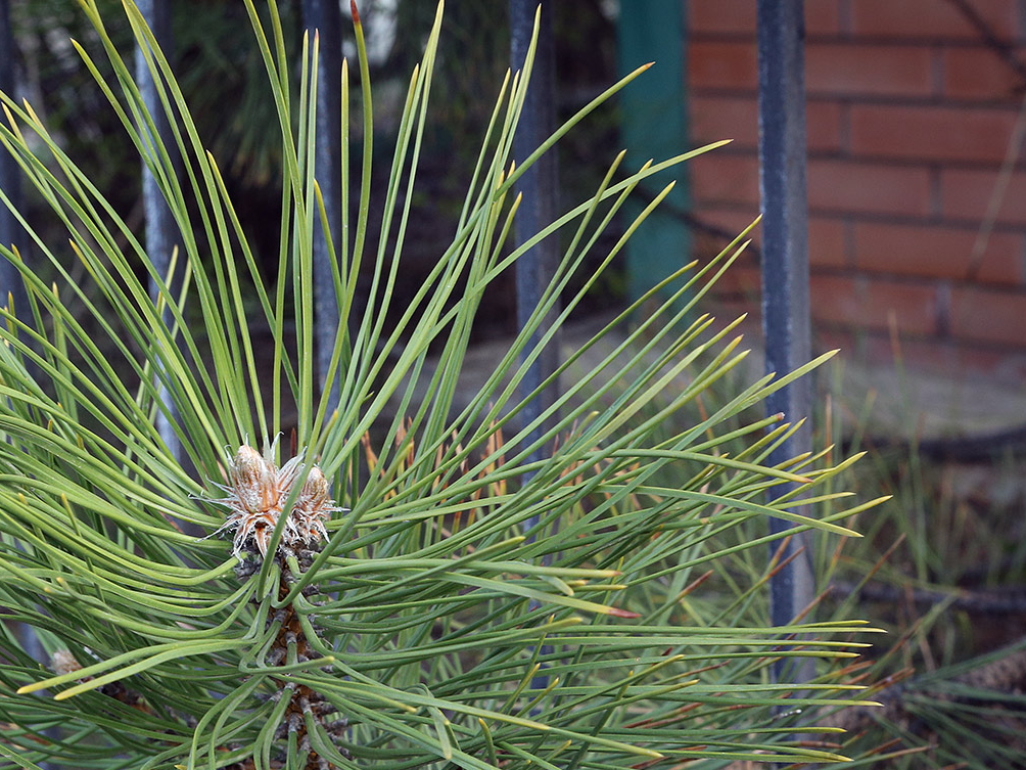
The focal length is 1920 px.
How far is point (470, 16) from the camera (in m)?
1.944
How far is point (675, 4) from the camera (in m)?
2.762
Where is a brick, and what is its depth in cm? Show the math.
Position in the image: (938, 253)
Edge pixels: (853, 243), (1025, 261)
Size in pixels = sqrt((1025 - 853)^2 + (261 - 243)^2) = 173 px
Actual size ≈ 24.0 cm
Distance from the camera = focal length * actual size / size in pixels = 1920 * 24.0 / 173 = 266.4 cm
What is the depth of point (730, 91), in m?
2.746
